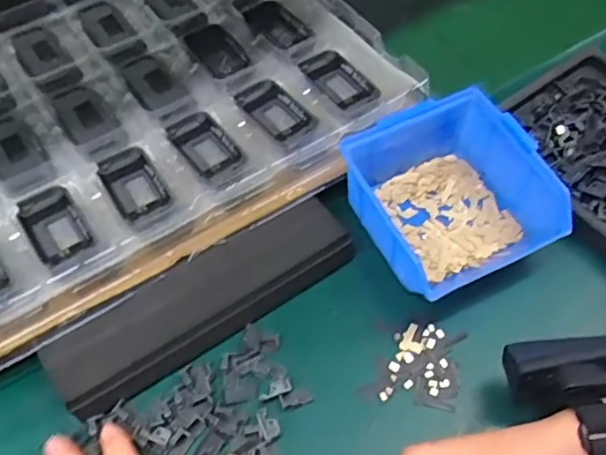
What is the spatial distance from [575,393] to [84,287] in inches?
12.38

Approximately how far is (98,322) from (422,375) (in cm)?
22.2

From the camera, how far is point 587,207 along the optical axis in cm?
44.7

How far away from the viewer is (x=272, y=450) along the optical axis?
0.374 metres

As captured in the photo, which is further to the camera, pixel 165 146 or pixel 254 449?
pixel 165 146

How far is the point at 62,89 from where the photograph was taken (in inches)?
20.69

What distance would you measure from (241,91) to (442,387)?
27.8cm

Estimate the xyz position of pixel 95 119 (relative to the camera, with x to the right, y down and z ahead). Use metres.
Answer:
(-0.161, -0.082, 0.495)

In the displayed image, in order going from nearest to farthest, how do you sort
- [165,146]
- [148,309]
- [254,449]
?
[254,449]
[148,309]
[165,146]

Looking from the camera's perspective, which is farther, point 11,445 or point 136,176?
point 136,176

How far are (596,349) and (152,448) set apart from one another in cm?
28.2

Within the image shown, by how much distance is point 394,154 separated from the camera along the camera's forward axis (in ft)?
1.570

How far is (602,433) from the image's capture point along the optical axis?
0.998 ft

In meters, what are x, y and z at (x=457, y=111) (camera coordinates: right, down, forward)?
(0.120, -0.088, 0.465)

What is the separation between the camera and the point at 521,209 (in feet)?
1.477

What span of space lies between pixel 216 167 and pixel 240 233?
5.0 centimetres

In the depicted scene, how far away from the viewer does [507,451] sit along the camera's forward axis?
1.007ft

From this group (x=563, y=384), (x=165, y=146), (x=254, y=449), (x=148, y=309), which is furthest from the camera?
(x=165, y=146)

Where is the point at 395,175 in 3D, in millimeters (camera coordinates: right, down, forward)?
(76, -41, 492)

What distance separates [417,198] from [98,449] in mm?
291

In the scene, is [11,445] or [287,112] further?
[287,112]

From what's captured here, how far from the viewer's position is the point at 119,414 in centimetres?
39.4

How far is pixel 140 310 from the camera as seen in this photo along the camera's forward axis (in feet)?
1.373
